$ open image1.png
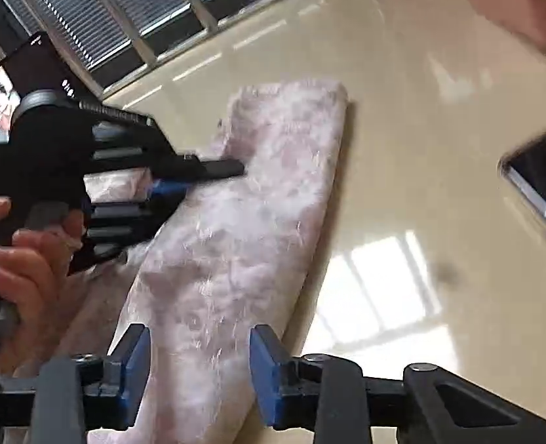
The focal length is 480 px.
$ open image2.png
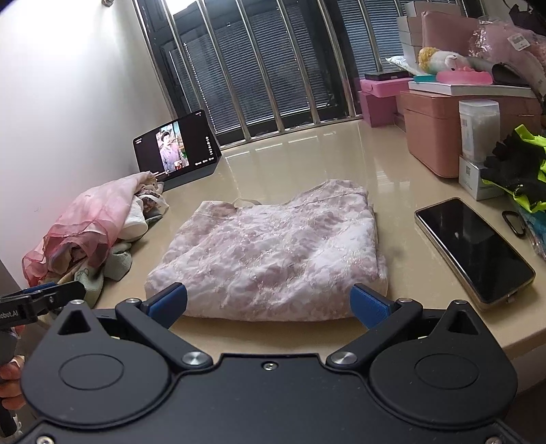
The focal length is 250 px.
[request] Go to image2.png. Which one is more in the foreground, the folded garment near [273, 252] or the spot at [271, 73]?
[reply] the folded garment near [273, 252]
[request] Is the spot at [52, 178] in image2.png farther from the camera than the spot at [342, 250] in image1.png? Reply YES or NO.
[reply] YES
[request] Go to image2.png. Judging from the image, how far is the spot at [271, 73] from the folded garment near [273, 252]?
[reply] approximately 82.6 centimetres
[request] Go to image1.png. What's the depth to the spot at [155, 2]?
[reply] approximately 81.1 centimetres
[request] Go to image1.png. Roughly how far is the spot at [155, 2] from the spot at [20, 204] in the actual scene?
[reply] approximately 68.2 centimetres
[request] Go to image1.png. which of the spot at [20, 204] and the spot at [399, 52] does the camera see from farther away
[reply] the spot at [399, 52]
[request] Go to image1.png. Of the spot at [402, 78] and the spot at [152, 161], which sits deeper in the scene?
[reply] the spot at [402, 78]
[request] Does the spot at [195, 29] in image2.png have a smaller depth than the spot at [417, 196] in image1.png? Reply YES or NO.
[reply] NO
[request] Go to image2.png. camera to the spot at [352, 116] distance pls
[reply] approximately 81.6 centimetres
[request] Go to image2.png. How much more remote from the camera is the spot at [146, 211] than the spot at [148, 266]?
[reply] approximately 15.1 centimetres
